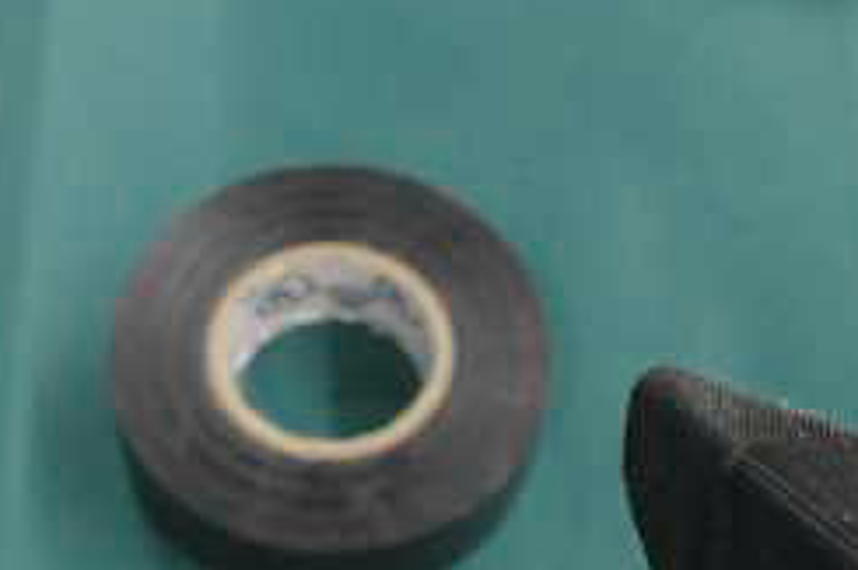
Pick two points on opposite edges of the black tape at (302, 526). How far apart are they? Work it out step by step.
True size ≈ 6.4 cm
Opposite edges: (113, 382), (544, 382)
Apparent size = 544 - 113 = 431 px
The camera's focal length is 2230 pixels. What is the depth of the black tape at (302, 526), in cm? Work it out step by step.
Distance from the camera = focal length × true size / apparent size = 2230 × 6.4 / 431 = 33.1 cm
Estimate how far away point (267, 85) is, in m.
0.380
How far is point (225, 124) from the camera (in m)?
0.376
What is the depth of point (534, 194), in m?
0.368
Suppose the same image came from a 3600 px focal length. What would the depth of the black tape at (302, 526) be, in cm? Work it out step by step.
Distance from the camera = focal length × true size / apparent size = 3600 × 6.4 / 431 = 53.5 cm
